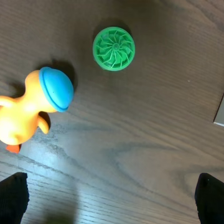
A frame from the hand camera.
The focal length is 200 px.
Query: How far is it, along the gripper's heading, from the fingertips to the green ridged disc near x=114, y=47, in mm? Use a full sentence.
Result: The remaining forward travel before the fingers are even with the green ridged disc near x=114, y=47 is 177 millimetres.
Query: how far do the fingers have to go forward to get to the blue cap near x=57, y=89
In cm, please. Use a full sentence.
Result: For the fingertips to be even with the blue cap near x=57, y=89, the arm must advance 13.4 centimetres.
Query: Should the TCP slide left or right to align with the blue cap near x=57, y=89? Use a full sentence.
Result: Measured against the claw, the blue cap near x=57, y=89 lies left.
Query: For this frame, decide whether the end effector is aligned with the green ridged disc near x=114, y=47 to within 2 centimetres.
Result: Nope
